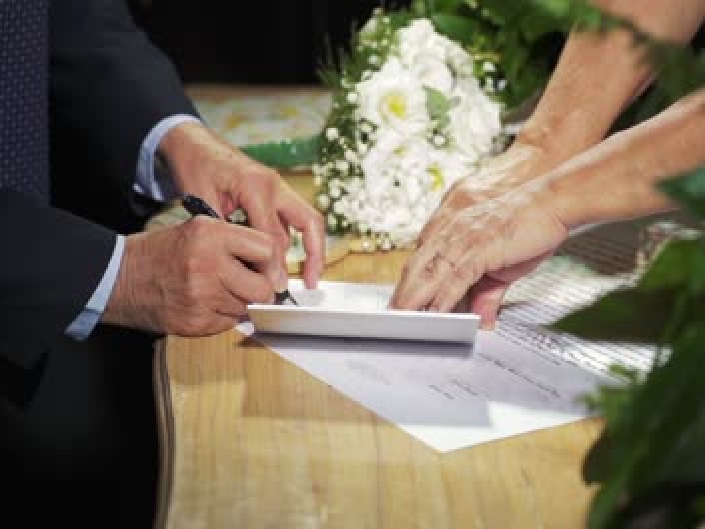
Prompt: Distance of the white shirt cuff seen at x=99, y=297 relative to the white flower bouquet seen at x=403, y=129? Reply in plain English.
Response: Straight-line distance, the white flower bouquet seen at x=403, y=129 to the white shirt cuff seen at x=99, y=297: 0.29 m.

Prompt: So how far away from us is the white shirt cuff seen at x=99, y=297 in this picture? Reply in plain English.
Response: In camera coordinates, the white shirt cuff seen at x=99, y=297 has a depth of 1.32 m.

Prompt: Let me know whether the white flower bouquet is farther from the camera than 0.94 m.
Response: Yes.

Prompt: In terms of distance to the camera, which is greater: point x=219, y=307 or point x=701, y=425? Reply in plain English.
Response: Looking at point x=219, y=307 and point x=701, y=425, the one further back is point x=219, y=307.

Prompt: If I drew a straight line from point x=121, y=91 to point x=219, y=307, how long would it be? Reply in plain English.
Response: Straight-line distance, point x=121, y=91 to point x=219, y=307: 0.39 m.

